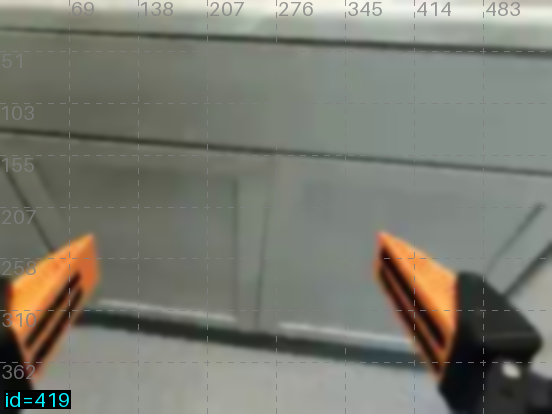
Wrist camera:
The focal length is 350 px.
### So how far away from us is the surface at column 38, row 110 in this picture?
About 43.4 centimetres.

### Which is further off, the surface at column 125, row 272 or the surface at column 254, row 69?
The surface at column 125, row 272.

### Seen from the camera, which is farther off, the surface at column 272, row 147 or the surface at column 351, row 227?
The surface at column 351, row 227.

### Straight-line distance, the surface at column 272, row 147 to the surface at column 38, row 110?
About 32.8 centimetres.

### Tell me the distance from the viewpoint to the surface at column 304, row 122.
About 43.6 centimetres.

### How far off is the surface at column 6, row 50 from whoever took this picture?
About 37.5 centimetres.

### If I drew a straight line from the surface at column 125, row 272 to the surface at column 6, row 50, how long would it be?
About 44.8 centimetres.

